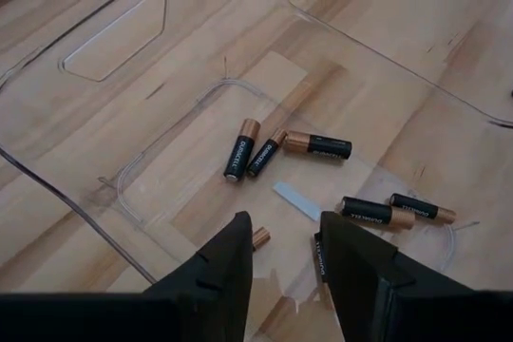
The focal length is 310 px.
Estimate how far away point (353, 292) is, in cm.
7.7
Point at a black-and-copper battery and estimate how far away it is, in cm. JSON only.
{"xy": [249, 129], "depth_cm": 23.4}
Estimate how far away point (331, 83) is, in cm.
27.1
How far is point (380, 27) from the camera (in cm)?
29.7
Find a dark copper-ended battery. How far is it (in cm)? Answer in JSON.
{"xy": [425, 209], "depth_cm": 21.7}
